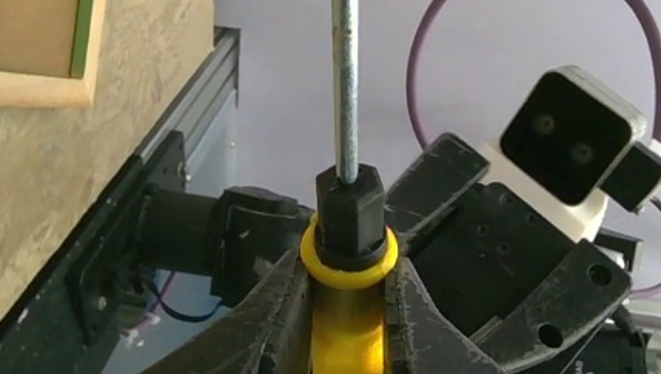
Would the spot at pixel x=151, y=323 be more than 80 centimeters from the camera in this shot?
nope
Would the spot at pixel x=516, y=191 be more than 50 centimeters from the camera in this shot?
nope
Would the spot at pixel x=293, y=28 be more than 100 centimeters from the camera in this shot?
nope
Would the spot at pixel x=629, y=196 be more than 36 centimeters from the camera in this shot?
nope
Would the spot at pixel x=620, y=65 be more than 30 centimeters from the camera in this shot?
yep
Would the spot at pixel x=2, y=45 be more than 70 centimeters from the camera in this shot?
nope
